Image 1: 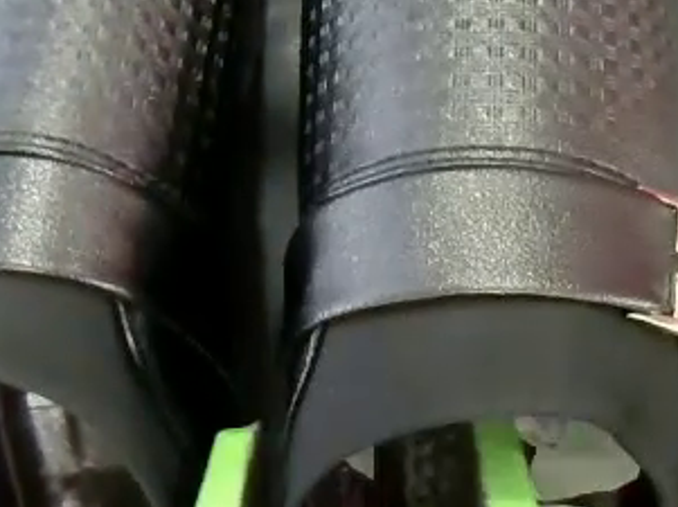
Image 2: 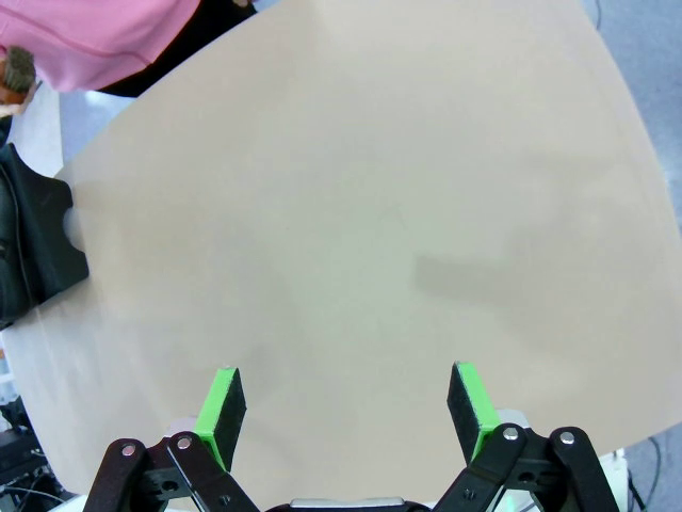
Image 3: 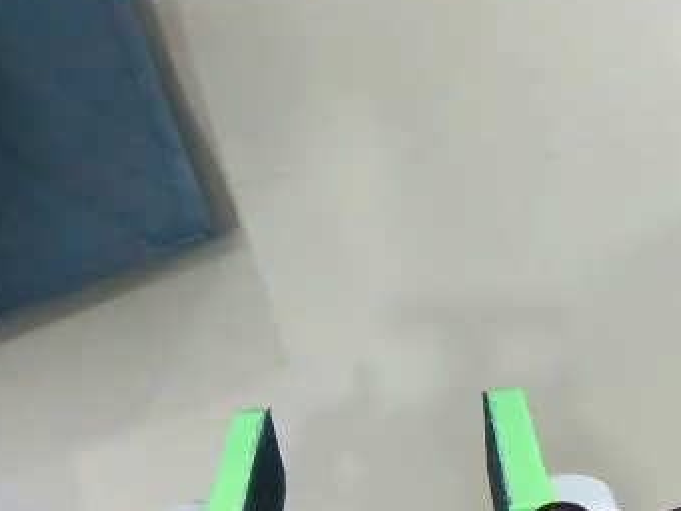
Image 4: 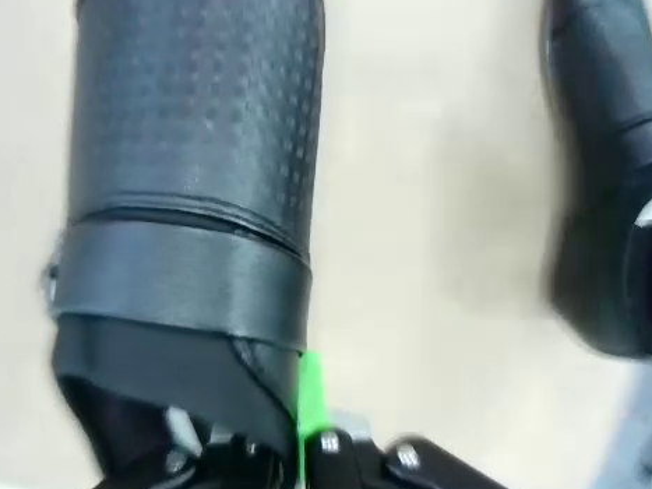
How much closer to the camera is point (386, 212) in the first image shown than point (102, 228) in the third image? 19.0 centimeters.
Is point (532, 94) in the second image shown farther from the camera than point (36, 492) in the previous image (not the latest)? No.
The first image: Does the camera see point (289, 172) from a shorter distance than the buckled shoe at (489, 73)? No.
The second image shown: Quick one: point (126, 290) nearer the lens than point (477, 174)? No.
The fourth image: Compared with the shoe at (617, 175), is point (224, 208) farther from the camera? No.
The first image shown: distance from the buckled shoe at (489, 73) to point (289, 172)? 8.5 centimeters.
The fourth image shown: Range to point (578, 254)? 28.5 centimeters.
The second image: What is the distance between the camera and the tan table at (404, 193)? 35.5 centimeters.
